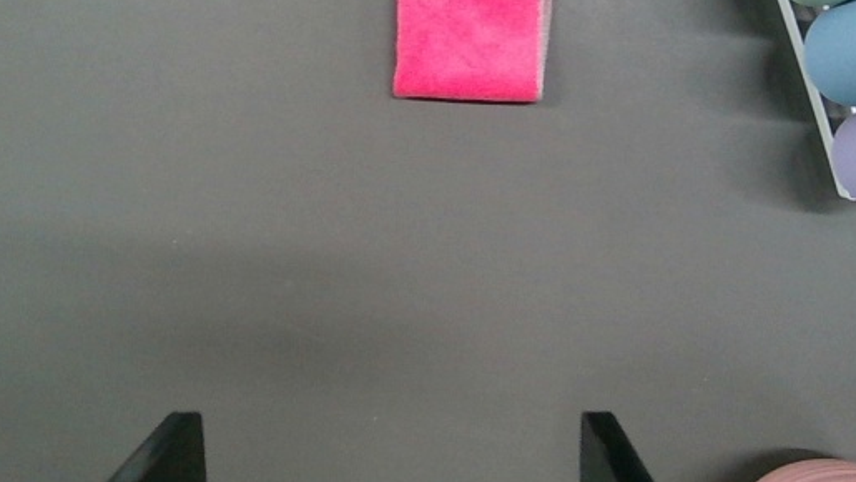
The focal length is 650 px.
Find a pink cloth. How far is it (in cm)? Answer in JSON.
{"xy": [474, 12], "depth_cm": 51.1}
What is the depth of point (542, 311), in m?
0.566
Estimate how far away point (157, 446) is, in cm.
13.1
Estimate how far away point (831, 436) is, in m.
0.562
